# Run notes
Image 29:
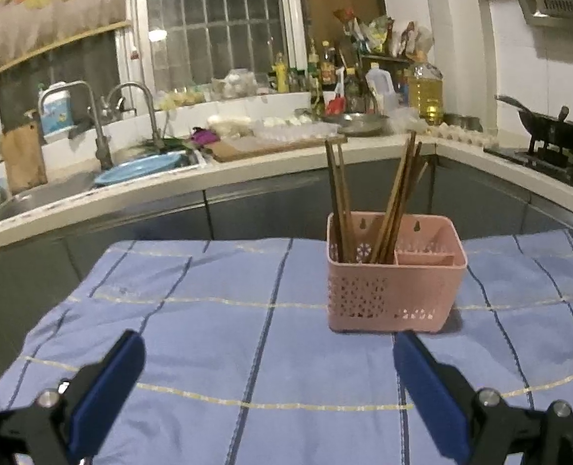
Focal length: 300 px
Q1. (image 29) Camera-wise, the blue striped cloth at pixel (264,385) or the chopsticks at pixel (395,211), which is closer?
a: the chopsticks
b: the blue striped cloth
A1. b

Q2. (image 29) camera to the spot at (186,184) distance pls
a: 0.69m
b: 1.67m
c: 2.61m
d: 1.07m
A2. a

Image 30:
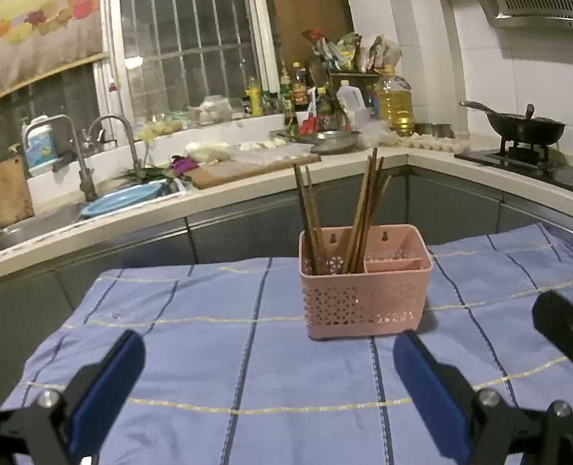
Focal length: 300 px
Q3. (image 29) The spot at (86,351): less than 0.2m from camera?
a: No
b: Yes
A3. a

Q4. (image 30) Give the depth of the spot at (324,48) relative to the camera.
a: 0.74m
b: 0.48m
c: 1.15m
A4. c

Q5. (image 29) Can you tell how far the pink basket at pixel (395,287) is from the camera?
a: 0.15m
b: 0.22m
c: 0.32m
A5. c

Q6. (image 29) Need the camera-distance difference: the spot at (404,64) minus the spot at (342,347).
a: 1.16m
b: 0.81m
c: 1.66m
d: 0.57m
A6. b

